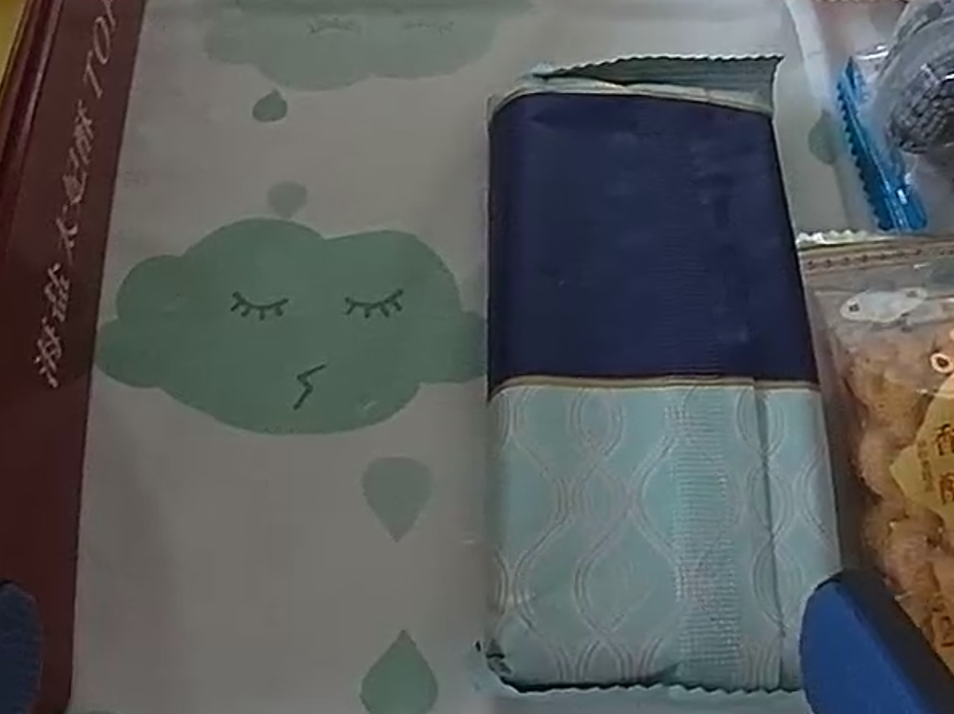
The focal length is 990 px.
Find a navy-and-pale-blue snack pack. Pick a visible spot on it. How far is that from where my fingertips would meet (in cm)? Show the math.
Where the fingertips would meet: at (424, 565), depth ≈ 13.1 cm
Navy-and-pale-blue snack pack: at (659, 515), depth ≈ 14.1 cm
Ahead = object depth - fingertip depth = 14.1 - 13.1 = 1.0 cm
Right of the fingertips ≈ 3.4 cm
Down from the fingertips ≈ -0.4 cm
Total distance = √(ahead² + right² + down²) = √(1.0² + 3.4² + (-0.4)²) = 3.6 cm
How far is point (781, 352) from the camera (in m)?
0.15
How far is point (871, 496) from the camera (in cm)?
14.3
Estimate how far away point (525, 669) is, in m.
0.13
